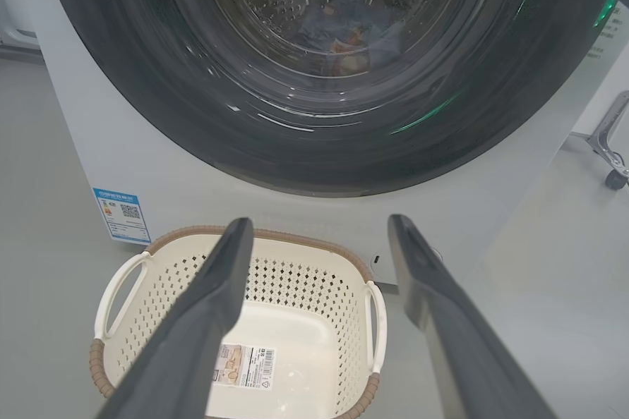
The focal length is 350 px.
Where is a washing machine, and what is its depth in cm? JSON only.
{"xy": [262, 86], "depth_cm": 37.8}
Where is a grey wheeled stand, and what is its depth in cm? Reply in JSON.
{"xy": [598, 139], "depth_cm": 103.1}
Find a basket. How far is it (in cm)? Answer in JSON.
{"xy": [301, 345], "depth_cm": 49.0}
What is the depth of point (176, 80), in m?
0.347
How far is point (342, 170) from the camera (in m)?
0.377
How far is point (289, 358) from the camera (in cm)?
47.3
